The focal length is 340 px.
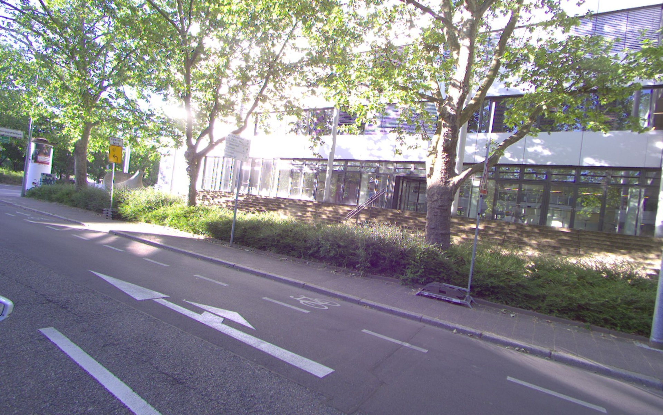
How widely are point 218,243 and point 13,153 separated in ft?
182

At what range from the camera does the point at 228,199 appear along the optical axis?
23.3 m

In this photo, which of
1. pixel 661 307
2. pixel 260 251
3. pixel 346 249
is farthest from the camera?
pixel 260 251

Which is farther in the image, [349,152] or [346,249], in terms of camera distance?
[349,152]

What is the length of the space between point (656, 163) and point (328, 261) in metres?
16.6

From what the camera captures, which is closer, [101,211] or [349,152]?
[101,211]

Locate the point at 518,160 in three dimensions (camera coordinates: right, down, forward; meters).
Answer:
(10.13, -2.98, 18.64)

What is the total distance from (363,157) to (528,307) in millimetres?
17651

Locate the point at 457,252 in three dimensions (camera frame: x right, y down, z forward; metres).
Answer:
(3.18, 0.87, 8.71)

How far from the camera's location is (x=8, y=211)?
14529mm

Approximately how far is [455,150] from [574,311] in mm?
4252

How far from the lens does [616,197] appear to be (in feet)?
75.4

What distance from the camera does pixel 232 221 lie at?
40.4ft

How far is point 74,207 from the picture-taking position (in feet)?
59.1

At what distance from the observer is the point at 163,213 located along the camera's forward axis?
13815 millimetres

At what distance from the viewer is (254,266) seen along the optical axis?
881 cm

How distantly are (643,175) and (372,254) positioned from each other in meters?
15.6

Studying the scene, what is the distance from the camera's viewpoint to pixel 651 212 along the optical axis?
17.3m

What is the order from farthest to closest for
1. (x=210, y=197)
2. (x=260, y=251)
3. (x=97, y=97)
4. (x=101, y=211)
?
(x=210, y=197), (x=97, y=97), (x=101, y=211), (x=260, y=251)

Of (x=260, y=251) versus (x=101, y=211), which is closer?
(x=260, y=251)

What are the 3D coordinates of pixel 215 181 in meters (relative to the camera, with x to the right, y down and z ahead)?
(-10.01, -2.91, 29.14)

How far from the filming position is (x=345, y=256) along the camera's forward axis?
926 cm

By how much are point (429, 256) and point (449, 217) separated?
3.85 feet
